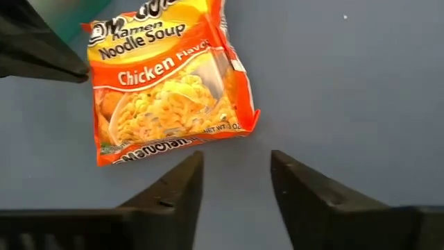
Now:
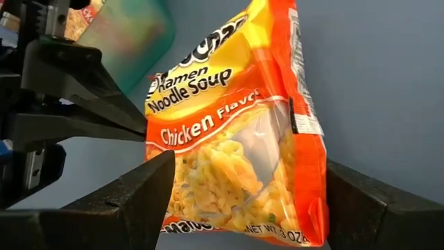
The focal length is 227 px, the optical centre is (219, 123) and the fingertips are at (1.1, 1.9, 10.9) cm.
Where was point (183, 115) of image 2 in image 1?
[143, 59]
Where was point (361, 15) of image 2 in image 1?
out of view
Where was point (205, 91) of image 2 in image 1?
[162, 40]
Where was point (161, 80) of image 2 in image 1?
[111, 28]
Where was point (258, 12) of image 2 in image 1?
out of view
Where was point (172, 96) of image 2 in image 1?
[126, 44]
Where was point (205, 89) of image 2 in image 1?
[162, 38]
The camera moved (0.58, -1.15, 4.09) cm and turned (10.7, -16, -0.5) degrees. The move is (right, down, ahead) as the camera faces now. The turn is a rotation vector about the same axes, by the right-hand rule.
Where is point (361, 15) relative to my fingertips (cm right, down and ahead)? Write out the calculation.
Same point in image 1: out of view, so can't triangulate
Depth ≈ 12.2 cm
Right of the camera = (x - centre x) × depth / focal length = (361 - 219) × 12.2 / 227 = 7.6 cm
Down from the camera = (y - centre y) × depth / focal length = (15 - 123) × 12.2 / 227 = -5.8 cm
Offset = (right, down, depth) - fingertips = (7.6, -5.8, 12.2) - (1.1, 1.9, 10.9) = (6.5, -7.7, 1.3) cm
Between the fingers? no
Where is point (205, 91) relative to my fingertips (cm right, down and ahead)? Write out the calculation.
Same point in image 1: (162, 40)
Lens distortion: too large to triangulate
Depth ≈ 11.8 cm
Right of the camera = (x - centre x) × depth / focal length = (205 - 219) × 11.8 / 227 = -0.7 cm
Down from the camera = (y - centre y) × depth / focal length = (91 - 123) × 11.8 / 227 = -1.7 cm
Offset = (right, down, depth) - fingertips = (-0.7, -1.7, 11.8) - (1.1, 1.9, 10.9) = (-1.8, -3.6, 0.9) cm
Between the fingers? no
